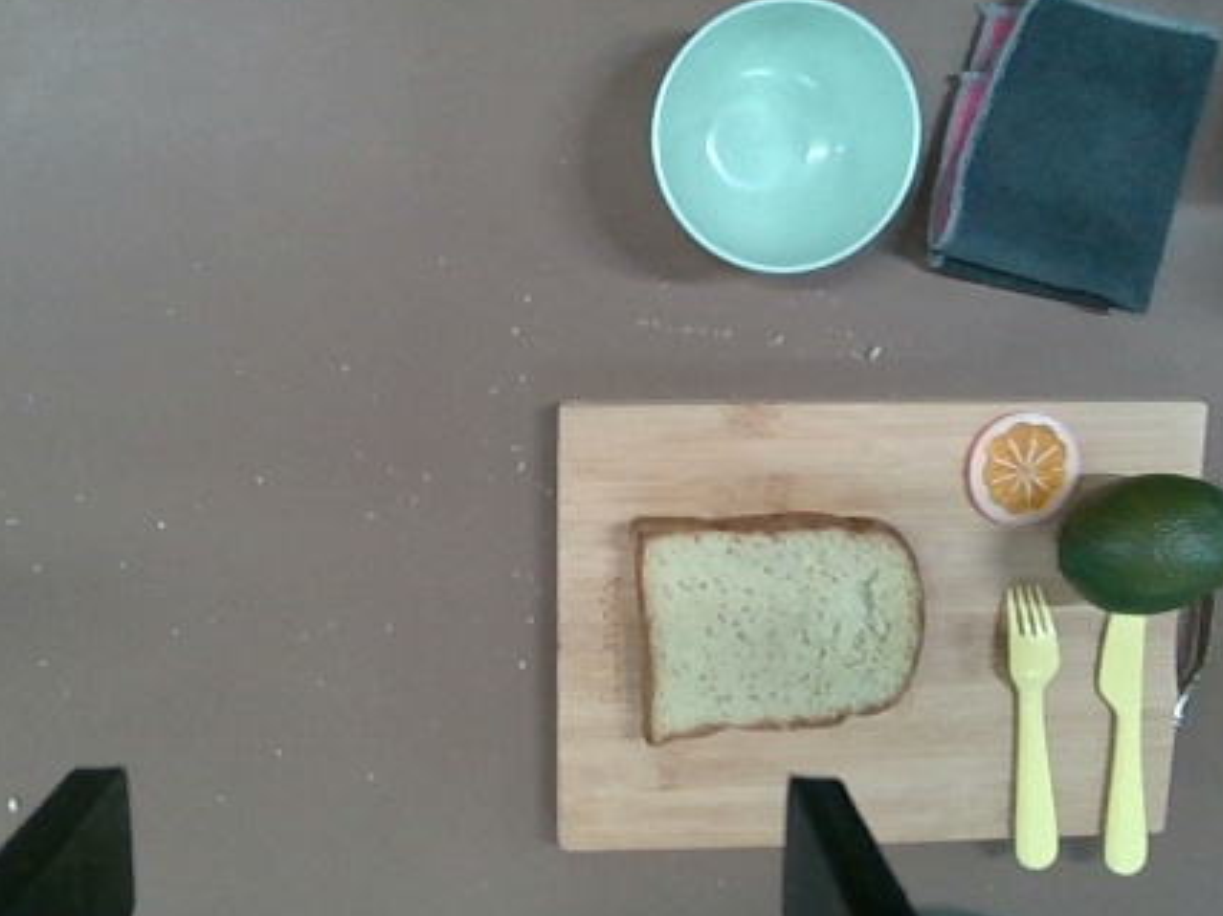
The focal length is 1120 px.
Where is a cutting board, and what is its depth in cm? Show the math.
Pixel: (925, 768)
Edge pixels: (881, 406), (881, 839)
Size in the image = 839 - 406 = 433 px
Actual size: about 23.4 cm
Depth = focal length * actual size / size in the image = 1120 * 23.4 / 433 = 60.5 cm
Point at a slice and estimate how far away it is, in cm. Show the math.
Pixel: (779, 615)
Edge pixels: (641, 631), (922, 615)
Size in the image = sqrt((922 - 641)^2 + (631 - 615)^2) = 281 px
Actual size: about 14.0 cm
Depth = focal length * actual size / size in the image = 1120 * 14.0 / 281 = 55.8 cm
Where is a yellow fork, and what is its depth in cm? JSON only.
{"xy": [1029, 615], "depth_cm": 56.3}
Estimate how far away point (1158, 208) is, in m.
0.537
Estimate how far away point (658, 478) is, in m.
0.553
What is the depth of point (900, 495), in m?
0.558
